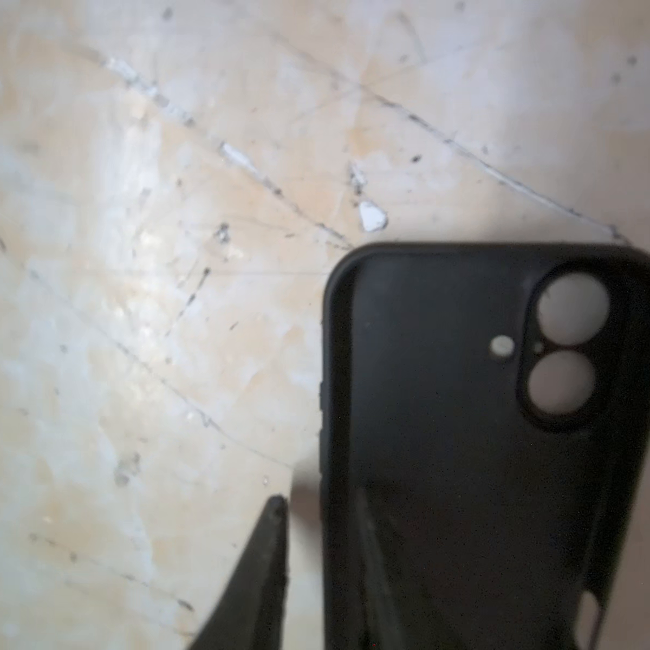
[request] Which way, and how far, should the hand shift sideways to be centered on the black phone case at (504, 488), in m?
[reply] 0.049 m right
